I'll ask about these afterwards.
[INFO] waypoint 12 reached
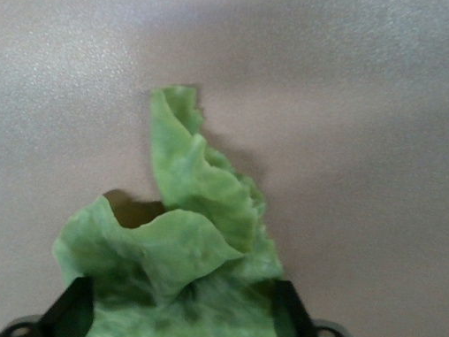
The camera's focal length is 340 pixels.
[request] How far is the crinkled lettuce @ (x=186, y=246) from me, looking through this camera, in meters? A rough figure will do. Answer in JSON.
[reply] {"answer_m": 0.12}
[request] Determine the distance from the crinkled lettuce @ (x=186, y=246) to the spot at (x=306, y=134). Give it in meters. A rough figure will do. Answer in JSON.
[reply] {"answer_m": 0.06}
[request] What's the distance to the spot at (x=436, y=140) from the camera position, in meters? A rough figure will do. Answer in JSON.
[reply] {"answer_m": 0.14}
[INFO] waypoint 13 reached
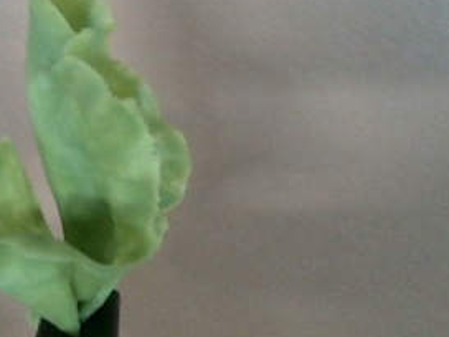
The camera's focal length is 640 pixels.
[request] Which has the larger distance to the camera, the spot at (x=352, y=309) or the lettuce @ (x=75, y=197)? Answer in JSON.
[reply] {"answer": "spot at (x=352, y=309)"}
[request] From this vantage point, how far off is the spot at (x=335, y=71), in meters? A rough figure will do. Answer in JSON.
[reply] {"answer_m": 0.22}
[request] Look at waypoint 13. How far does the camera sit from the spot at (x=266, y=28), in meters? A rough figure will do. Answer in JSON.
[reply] {"answer_m": 0.21}
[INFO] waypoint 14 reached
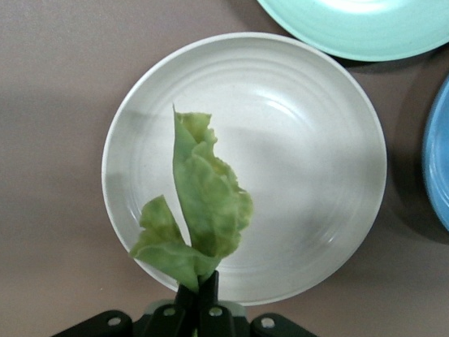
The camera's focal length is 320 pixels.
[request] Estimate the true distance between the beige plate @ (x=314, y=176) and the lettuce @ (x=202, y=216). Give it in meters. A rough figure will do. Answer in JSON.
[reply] {"answer_m": 0.13}
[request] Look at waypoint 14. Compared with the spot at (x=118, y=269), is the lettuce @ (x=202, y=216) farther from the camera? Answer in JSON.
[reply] {"answer": false}
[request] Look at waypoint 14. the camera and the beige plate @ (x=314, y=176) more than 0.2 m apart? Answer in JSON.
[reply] {"answer": true}
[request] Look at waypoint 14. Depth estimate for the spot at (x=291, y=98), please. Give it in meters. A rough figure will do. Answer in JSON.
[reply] {"answer_m": 0.22}
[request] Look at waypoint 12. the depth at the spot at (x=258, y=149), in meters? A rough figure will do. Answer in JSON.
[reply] {"answer_m": 0.14}
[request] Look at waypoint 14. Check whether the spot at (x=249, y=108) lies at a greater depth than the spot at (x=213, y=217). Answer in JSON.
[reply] {"answer": true}
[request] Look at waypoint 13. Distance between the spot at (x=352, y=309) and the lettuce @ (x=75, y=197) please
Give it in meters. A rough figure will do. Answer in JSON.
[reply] {"answer_m": 0.15}
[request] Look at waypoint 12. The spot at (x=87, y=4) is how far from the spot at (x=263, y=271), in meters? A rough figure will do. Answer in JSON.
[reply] {"answer_m": 0.12}
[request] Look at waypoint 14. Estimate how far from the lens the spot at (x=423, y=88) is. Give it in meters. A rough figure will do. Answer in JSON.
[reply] {"answer_m": 0.23}
